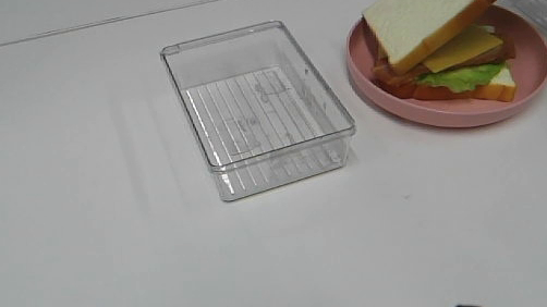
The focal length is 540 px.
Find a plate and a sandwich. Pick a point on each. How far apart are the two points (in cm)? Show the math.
Plate: pixel (531, 68), depth ≈ 56.1 cm
Sandwich: pixel (436, 54), depth ≈ 54.4 cm
Difference in the image plane ≈ 10.3 cm
Depth difference = 56.1 − 54.4 = 1.7 cm
Total distance = √(difference in the image plane² + depth difference²) = √(10.3² + 1.7²) = 10.4 cm
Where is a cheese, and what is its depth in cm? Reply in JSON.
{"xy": [475, 40], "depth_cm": 55.4}
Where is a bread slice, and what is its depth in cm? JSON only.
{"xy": [434, 4], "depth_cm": 51.8}
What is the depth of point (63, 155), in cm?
51.9
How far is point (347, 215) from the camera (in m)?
0.463
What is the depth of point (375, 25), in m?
0.561
